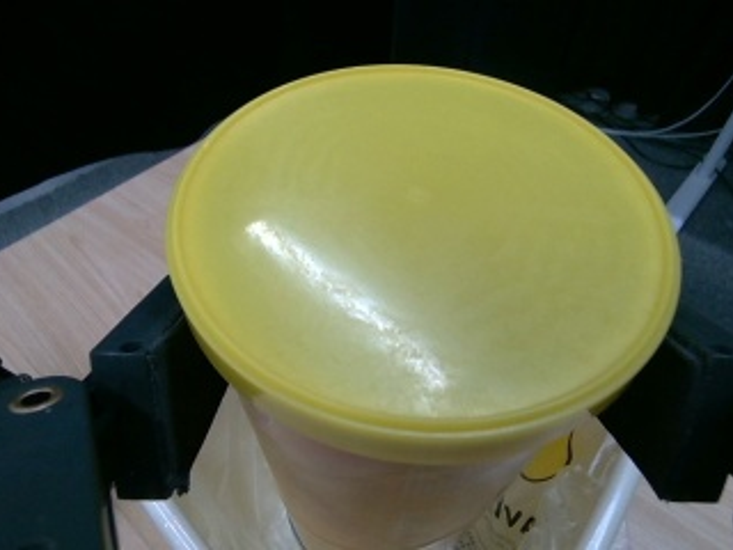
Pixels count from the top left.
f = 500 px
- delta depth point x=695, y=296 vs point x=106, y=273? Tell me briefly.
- The additional distance from the camera to point x=695, y=296, beyond point x=106, y=273, is 79.4 centimeters.
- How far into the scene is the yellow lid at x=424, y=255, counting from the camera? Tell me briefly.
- The depth of the yellow lid at x=424, y=255 is 6.9 centimeters.
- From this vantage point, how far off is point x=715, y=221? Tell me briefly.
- Seen from the camera, point x=715, y=221 lies at a depth of 142.1 centimeters.
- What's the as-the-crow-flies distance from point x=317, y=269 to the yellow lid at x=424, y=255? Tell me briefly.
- A string stretched from point x=317, y=269 to the yellow lid at x=424, y=255 would measure 1.5 centimeters.
